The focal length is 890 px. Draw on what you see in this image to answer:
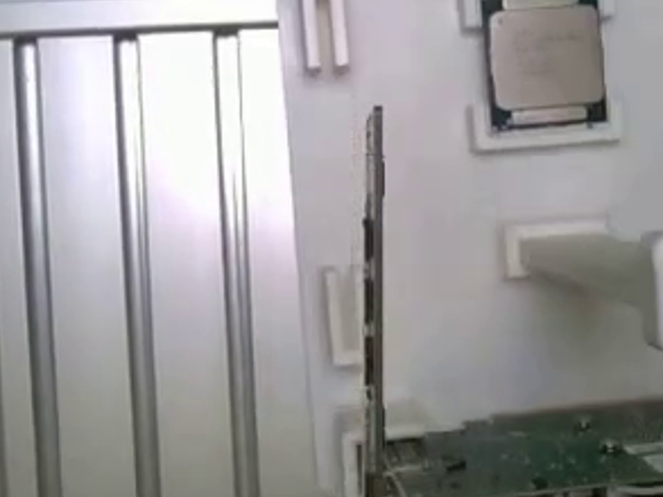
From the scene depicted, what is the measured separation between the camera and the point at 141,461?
35.9 cm

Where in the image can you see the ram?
(374,306)

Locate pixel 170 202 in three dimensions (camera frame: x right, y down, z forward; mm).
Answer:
(-64, -19, 352)

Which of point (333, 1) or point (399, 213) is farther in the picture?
point (399, 213)

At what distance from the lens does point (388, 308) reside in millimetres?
352

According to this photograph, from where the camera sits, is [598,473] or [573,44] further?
[573,44]

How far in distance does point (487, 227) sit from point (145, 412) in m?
0.15

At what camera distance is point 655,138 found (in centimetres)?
35.1

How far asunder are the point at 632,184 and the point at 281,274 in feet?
0.47

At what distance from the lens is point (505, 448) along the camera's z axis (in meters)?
0.31

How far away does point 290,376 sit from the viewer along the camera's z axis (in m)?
0.36

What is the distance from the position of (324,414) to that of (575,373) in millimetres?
101

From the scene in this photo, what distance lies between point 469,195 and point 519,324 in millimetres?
55

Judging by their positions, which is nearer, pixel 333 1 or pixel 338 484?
pixel 333 1

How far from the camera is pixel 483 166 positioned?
34.8cm

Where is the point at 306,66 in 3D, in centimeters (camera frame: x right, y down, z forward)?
(-1.0, -7.0, 33.8)

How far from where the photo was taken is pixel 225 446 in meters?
0.36

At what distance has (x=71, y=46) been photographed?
346mm
